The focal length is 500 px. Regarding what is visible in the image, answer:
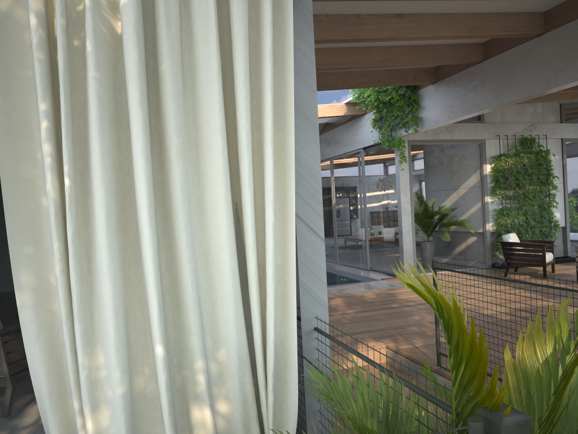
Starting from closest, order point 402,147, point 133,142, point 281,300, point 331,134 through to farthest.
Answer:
point 133,142, point 281,300, point 402,147, point 331,134

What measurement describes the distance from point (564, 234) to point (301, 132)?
1051 cm

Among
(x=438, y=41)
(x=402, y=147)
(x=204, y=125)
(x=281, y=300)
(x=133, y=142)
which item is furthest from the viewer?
(x=402, y=147)

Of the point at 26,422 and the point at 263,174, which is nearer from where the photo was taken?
the point at 263,174

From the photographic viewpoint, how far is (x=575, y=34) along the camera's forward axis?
225 inches

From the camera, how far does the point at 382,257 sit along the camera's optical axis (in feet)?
35.2

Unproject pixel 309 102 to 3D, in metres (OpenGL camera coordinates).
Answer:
(0.10, 0.53, -2.33)

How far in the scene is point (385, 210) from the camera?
10461 mm

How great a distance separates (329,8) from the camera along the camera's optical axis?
5.17 meters

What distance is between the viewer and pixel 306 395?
7.62 feet

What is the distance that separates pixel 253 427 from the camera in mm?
2160

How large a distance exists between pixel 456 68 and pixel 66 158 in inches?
286

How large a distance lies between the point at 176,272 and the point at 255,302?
0.36 m

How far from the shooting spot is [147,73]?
2.02 metres

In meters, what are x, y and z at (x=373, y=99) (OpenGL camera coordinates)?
(1.60, 2.23, -9.50)

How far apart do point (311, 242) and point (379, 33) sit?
12.9 ft

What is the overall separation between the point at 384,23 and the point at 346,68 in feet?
3.96

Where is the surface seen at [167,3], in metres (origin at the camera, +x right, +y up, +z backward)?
(-0.48, 0.84, -1.96)

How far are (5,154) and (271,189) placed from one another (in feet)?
3.31

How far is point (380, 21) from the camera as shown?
217 inches

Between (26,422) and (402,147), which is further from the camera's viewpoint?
(402,147)

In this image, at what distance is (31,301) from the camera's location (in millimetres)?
1895

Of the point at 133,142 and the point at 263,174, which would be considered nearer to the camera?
the point at 133,142
